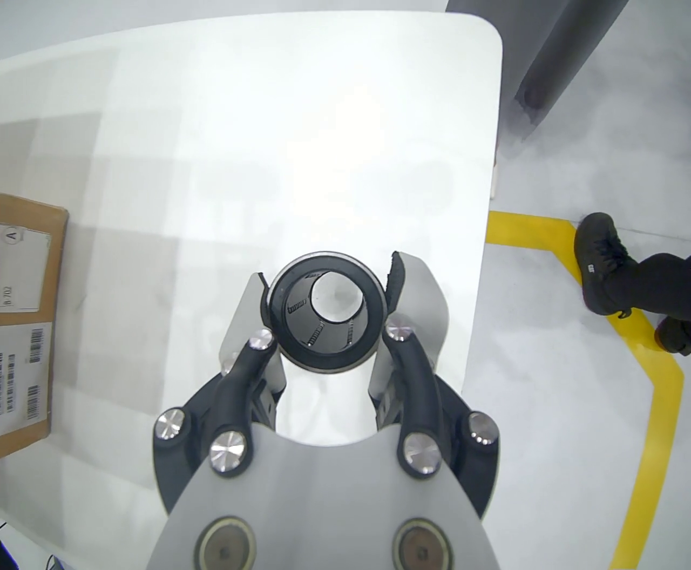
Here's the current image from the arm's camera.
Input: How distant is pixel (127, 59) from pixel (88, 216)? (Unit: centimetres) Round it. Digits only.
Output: 17
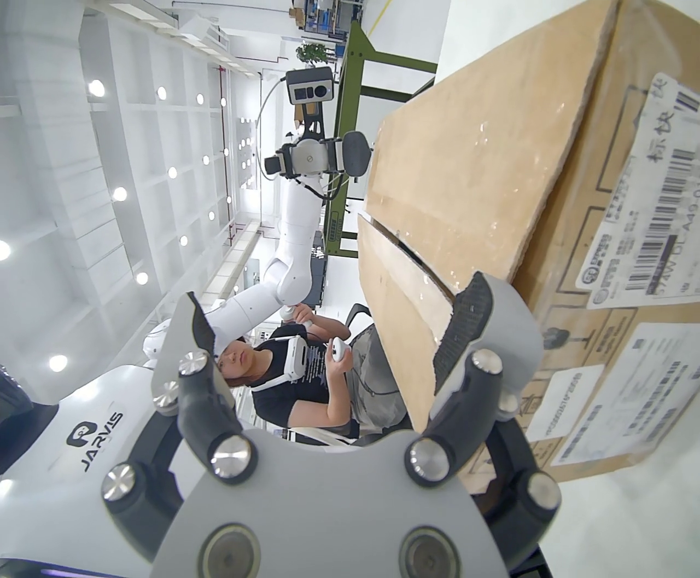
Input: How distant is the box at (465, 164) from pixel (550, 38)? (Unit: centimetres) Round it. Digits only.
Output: 6
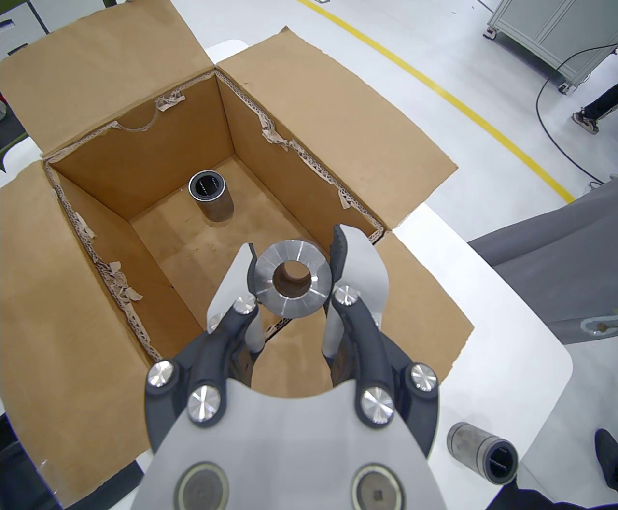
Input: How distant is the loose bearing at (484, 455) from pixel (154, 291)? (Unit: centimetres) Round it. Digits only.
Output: 43
